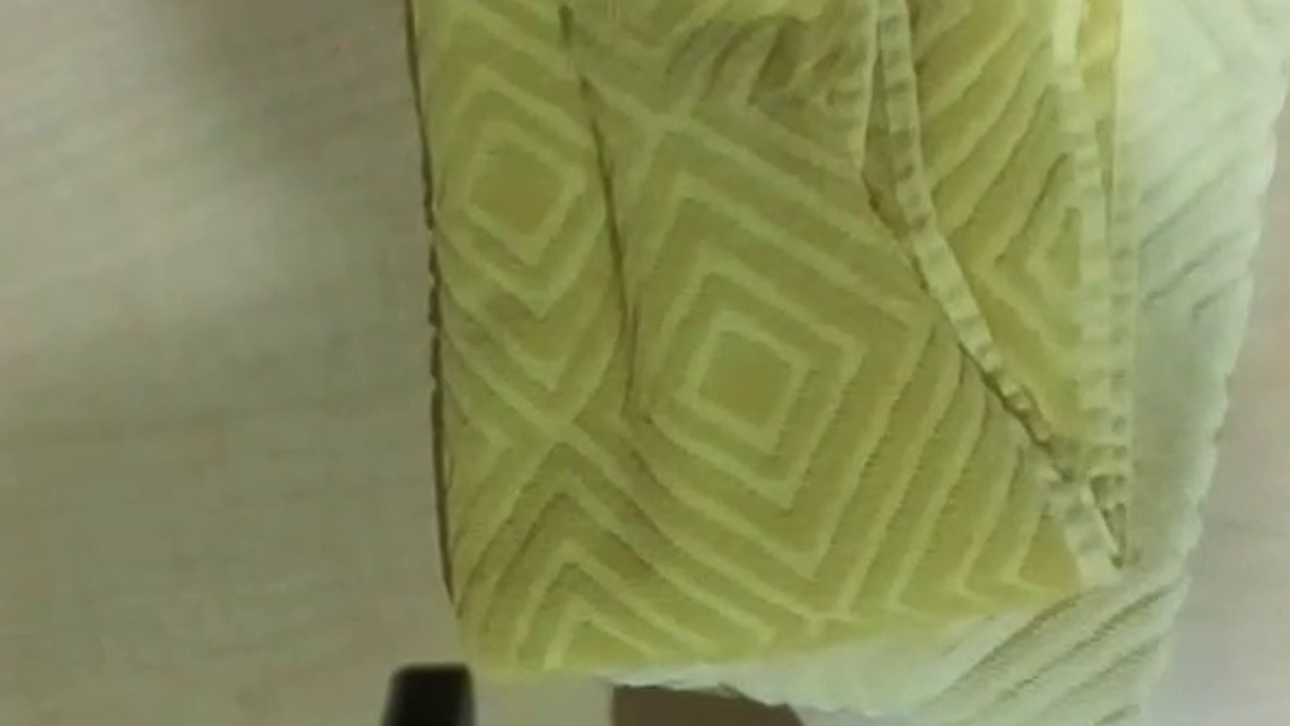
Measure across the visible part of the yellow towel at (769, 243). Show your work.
True size ~ 19.0 cm
Edge pixels: (433, 205), (1246, 299)
Size in the image = sqrt((1246 - 433)**2 + (299 - 205)**2) = 818 px
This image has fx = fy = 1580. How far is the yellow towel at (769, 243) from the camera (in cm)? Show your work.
Depth = focal length * true size / size in the image = 1580 * 19.0 / 818 = 36.7 cm
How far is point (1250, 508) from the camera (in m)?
0.397
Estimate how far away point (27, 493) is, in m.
0.422
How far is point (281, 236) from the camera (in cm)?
40.4
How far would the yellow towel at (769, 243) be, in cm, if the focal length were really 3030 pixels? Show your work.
Depth = focal length * true size / size in the image = 3030 * 19.0 / 818 = 70.4 cm
